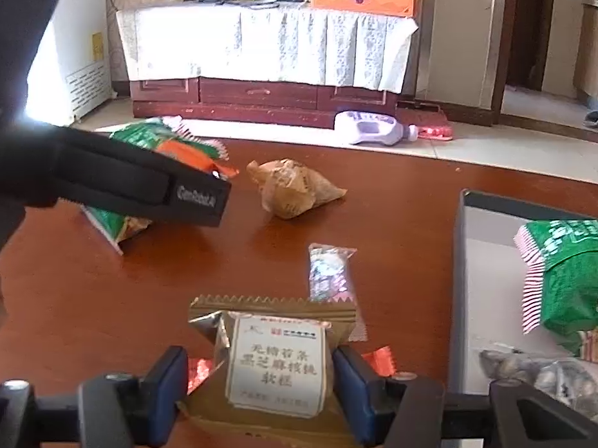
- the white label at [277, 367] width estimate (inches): 0.9
